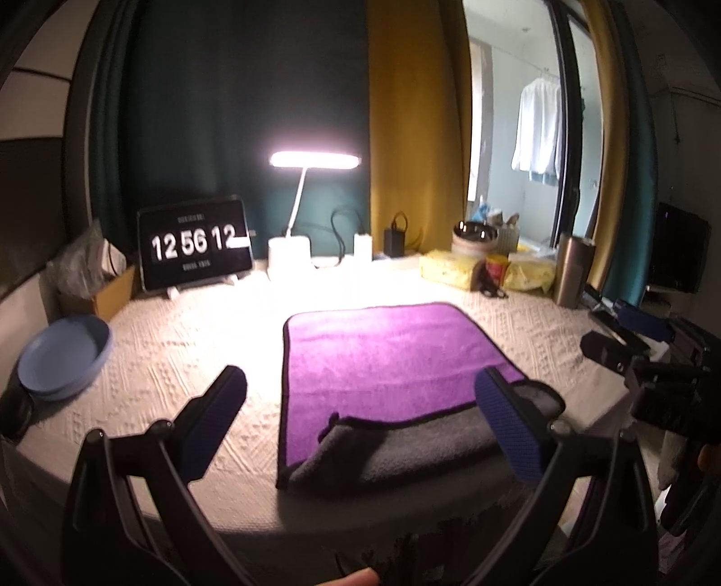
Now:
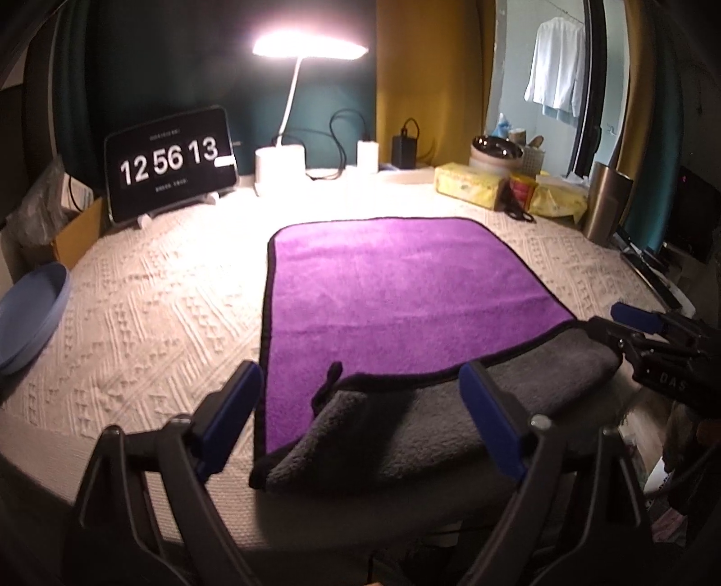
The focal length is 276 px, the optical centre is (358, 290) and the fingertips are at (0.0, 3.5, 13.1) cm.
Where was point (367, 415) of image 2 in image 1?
[354, 442]
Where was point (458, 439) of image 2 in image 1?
[413, 459]
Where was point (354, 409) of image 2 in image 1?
[345, 435]
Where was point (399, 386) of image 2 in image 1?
[377, 427]
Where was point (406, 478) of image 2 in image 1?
[378, 483]
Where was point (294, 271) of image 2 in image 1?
[305, 350]
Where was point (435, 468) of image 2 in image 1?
[398, 477]
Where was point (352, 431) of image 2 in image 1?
[344, 450]
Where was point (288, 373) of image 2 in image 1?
[301, 419]
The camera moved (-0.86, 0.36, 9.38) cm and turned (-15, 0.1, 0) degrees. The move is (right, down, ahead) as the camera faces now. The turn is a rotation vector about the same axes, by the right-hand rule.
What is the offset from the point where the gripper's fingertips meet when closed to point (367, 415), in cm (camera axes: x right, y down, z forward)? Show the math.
Same point in image 1: (354, 442)
Lens distortion: too large to triangulate
Estimated depth: about 12.7 cm
Right of the camera: about 0.4 cm
Down from the camera: about 6.2 cm
From the fingertips = (right, down, depth) - fingertips = (0.4, 6.2, 12.7) - (0.0, 3.5, 13.1) = (0.4, 2.7, -0.4) cm
Would the fingertips close on that exact spot? no
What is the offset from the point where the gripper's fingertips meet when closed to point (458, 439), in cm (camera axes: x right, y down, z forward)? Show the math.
Same point in image 1: (413, 459)
Lens distortion: too large to triangulate
Estimated depth: about 12.5 cm
Right of the camera: about 5.3 cm
Down from the camera: about 8.0 cm
From the fingertips = (right, down, depth) - fingertips = (5.3, 8.0, 12.5) - (0.0, 3.5, 13.1) = (5.3, 4.5, -0.6) cm
Would the fingertips close on that exact spot? no
